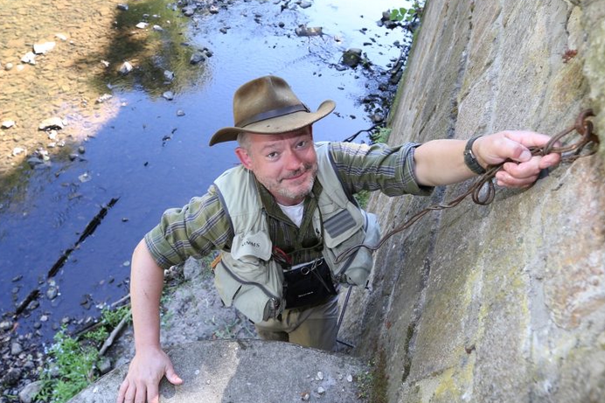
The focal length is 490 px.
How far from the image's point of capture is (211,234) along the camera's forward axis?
222 centimetres

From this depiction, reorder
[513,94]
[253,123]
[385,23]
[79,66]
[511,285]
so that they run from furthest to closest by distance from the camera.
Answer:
1. [385,23]
2. [79,66]
3. [253,123]
4. [513,94]
5. [511,285]

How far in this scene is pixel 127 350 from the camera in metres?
3.85

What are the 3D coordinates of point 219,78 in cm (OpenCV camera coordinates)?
(-117, -174, 678)

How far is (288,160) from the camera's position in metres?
2.10

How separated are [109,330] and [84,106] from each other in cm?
325

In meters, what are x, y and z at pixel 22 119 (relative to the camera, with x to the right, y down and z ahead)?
(-3.39, -0.99, 5.72)

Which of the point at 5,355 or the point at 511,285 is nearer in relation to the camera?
the point at 511,285

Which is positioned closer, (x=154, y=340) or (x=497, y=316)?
(x=497, y=316)

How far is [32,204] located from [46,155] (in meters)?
0.73

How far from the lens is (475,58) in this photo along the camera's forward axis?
2.44m

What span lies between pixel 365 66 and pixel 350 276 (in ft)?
17.6

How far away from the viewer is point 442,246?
190cm

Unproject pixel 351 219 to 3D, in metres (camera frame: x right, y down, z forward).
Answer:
(0.23, 0.08, 2.34)

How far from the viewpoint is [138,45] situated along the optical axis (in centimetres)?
709

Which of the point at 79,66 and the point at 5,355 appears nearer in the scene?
the point at 5,355

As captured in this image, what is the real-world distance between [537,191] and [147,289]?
5.56 feet

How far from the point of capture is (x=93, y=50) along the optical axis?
6.89 metres

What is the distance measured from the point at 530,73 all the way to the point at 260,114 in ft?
3.53

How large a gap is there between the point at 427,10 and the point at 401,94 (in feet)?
5.59

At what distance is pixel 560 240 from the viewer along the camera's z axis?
46.5 inches

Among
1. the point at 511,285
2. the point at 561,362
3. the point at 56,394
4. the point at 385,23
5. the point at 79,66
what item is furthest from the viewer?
the point at 385,23

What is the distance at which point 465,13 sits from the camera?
315 cm
